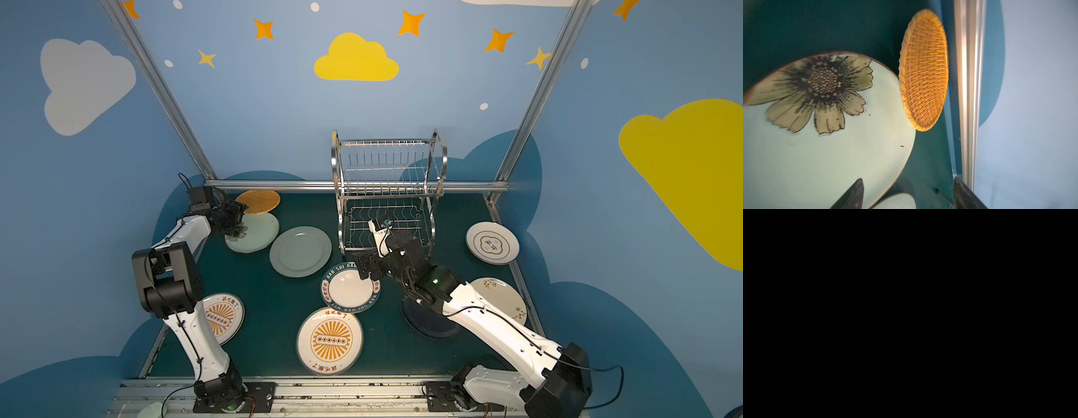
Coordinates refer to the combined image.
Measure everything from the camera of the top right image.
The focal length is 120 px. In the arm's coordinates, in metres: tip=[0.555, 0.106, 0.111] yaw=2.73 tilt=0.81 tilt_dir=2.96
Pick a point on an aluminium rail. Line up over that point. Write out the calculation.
Aluminium rail: pixel (967, 91)
Where the gripper would land: (856, 143)
Error right in the picture ≈ 0.168 m
Error up in the picture ≈ 0.056 m
Picture right, in the arm's axes = (cos(yaw), sin(yaw)) = (cos(2.73), sin(2.73)) = (-0.916, 0.400)
Picture up, in the arm's axes = (-sin(yaw), cos(yaw)) = (-0.400, -0.916)
Move = error right * picture right + error up * picture up = 0.168 * (-0.916, 0.400) + 0.056 * (-0.400, -0.916) = (-0.176, 0.016) m
New position = tip + move = (0.555, 0.106) + (-0.176, 0.016) = (0.379, 0.122) m
Distance to move = sqrt((-0.176)^2 + 0.016^2) = 0.177 m
Lined up to begin with (within 0.02 m)? 0.177 >= 0.02, so no
